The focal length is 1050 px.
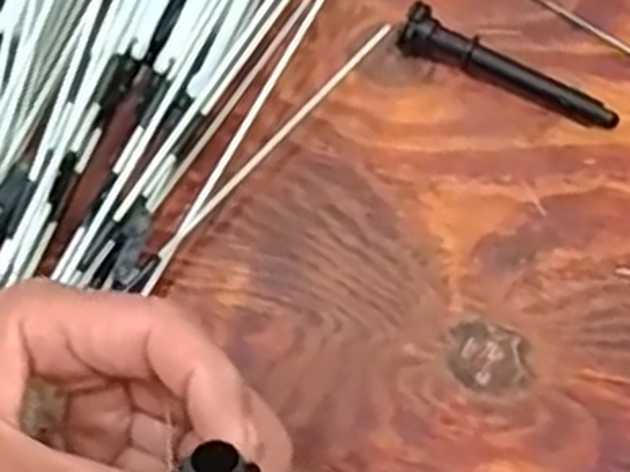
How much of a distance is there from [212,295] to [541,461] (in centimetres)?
13.5

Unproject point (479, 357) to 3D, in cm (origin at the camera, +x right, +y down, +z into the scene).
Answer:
(6.0, 4.4, 37.8)

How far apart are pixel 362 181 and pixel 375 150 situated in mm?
15

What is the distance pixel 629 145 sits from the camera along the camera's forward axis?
1.352 ft

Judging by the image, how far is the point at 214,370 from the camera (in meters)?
0.270

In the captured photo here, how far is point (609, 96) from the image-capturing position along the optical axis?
42.3cm

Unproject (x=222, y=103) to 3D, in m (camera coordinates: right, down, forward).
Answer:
(-0.036, -0.053, 0.421)

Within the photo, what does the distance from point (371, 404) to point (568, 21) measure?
0.623 feet

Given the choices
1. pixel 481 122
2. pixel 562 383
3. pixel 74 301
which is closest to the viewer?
pixel 74 301

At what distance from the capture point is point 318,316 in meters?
0.390

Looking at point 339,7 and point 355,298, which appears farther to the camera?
point 339,7

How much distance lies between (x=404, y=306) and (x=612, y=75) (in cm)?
13.7

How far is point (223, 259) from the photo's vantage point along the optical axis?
0.407 metres

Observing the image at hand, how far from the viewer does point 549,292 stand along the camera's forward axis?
1.269 ft

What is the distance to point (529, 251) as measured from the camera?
396 mm

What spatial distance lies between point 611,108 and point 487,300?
0.101m

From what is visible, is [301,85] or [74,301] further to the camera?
[301,85]

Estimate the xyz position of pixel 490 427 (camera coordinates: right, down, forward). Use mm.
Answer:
(62, 67, 366)

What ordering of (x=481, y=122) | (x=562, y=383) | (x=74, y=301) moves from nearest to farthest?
(x=74, y=301), (x=562, y=383), (x=481, y=122)

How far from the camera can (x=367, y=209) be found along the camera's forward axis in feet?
1.346

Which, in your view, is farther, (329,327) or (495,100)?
(495,100)

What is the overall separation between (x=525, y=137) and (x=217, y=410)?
0.206m

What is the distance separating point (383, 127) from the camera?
1.397ft
